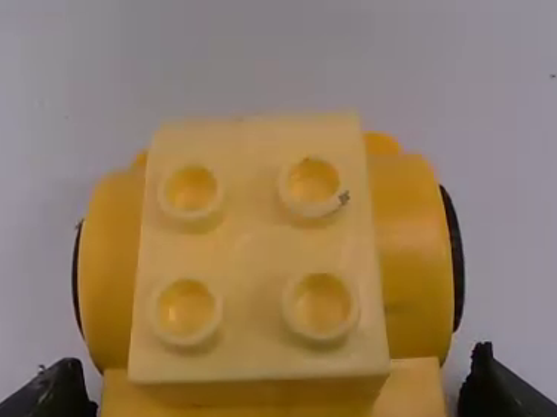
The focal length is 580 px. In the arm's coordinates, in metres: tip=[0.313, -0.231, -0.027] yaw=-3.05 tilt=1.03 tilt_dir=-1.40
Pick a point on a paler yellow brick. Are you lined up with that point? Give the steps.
Paler yellow brick: at (259, 253)
Where the gripper would land if lowered straight down: (271, 393)
Offset right in the image ≈ 0.003 m
Offset up in the image ≈ 0.011 m
Image right, in the arm's axes = (cos(yaw), sin(yaw)) = (cos(-3.05), sin(-3.05)) = (-0.996, -0.091)
Image up, in the arm's axes = (-sin(yaw), cos(yaw)) = (0.091, -0.996)
Move = offset right · image right + offset up · image up = 0.003 · (-0.996, -0.091) + 0.011 · (0.091, -0.996) = (-0.002, -0.011) m
New position = tip + move = (0.313, -0.231) + (-0.002, -0.011) = (0.311, -0.242) m
Distance to move = √((-0.002)² + (-0.011)²) = 0.011 m
Lined up (within 0.02 m)? 0.011 < 0.02, so yes
